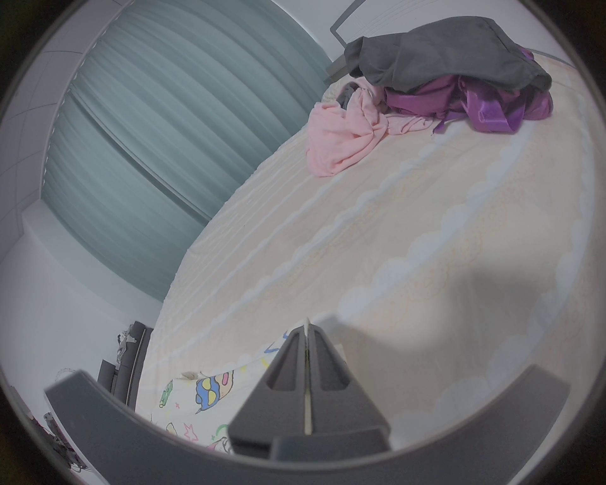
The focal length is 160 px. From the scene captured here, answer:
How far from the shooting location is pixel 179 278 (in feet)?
2.376

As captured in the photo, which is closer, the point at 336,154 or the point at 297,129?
the point at 336,154

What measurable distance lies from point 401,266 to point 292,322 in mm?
90

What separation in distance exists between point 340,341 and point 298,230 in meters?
0.133

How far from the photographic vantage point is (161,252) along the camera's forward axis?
1382 millimetres

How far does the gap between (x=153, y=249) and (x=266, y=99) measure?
1758 millimetres

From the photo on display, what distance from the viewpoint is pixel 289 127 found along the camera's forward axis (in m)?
1.103

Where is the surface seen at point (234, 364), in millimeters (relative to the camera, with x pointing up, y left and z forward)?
(-118, 66, 131)

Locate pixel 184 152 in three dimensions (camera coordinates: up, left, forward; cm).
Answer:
(71.8, 93.6, 101.5)

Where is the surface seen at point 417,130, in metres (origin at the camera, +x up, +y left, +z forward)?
(0.141, -0.143, 0.153)

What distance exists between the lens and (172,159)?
101.3cm

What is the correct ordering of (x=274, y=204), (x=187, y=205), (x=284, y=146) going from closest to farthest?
(x=274, y=204) < (x=284, y=146) < (x=187, y=205)

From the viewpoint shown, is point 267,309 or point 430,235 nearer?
point 430,235

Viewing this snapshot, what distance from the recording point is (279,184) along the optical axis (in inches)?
14.87

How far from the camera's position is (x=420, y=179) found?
11.6 cm

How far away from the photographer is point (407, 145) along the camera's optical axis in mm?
151

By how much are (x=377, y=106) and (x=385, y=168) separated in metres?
0.155

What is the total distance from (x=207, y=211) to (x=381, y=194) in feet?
4.983

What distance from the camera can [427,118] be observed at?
14.4cm

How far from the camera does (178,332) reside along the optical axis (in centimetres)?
30.0

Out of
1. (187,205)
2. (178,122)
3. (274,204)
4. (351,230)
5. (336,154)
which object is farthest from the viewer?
(187,205)

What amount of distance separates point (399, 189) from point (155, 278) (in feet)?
7.729
